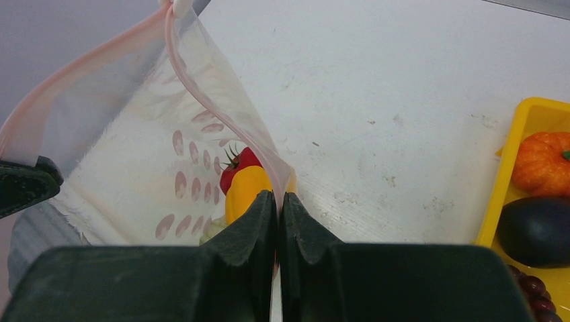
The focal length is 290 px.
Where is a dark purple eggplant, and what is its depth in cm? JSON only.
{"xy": [533, 228], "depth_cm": 29.3}
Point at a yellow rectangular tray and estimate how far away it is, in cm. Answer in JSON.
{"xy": [541, 114], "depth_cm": 34.8}
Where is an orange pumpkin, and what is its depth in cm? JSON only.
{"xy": [541, 171], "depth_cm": 32.2}
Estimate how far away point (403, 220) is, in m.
0.391
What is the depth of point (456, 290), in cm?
3.0
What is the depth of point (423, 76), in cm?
45.6
